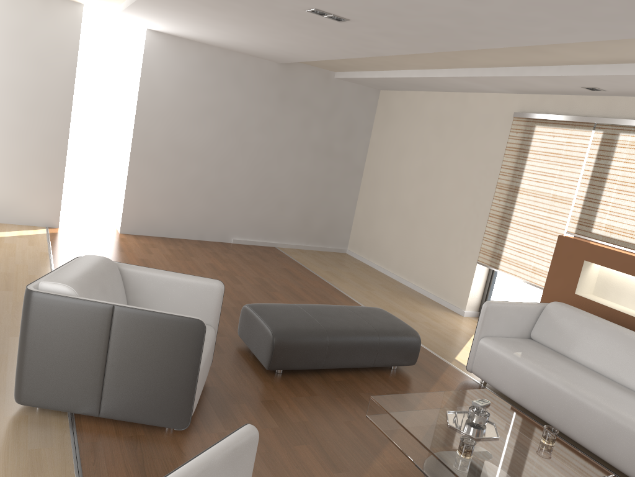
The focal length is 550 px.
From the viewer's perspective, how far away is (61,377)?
9.04 ft

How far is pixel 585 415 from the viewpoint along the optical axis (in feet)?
11.5

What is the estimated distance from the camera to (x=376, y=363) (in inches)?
162

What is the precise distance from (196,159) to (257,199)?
102cm

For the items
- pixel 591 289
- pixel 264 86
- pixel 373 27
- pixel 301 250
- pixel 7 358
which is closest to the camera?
pixel 7 358

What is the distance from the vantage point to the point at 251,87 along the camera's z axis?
7.27 metres

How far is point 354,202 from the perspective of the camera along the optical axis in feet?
27.7

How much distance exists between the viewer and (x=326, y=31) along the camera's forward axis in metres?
4.56

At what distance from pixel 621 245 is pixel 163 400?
3969 mm

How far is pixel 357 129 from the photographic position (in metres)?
8.16

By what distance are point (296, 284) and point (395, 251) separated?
185 cm

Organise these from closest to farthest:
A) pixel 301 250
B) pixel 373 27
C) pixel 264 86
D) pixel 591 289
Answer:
pixel 373 27 → pixel 591 289 → pixel 264 86 → pixel 301 250

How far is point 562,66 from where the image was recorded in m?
4.47

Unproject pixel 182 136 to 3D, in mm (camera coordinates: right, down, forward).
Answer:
(-1730, -1295, 7023)

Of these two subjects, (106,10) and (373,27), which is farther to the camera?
(106,10)

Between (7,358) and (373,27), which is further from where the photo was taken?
(373,27)

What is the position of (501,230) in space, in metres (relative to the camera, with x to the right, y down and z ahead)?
(1.97, -0.08, 5.88)

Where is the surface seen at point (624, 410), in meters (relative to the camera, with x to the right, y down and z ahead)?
(1.90, 1.06, 3.40)

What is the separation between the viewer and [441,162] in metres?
6.86

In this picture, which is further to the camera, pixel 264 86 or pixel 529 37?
pixel 264 86

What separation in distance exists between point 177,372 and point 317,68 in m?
5.77

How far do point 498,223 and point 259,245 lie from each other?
134 inches

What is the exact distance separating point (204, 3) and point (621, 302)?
14.3 ft
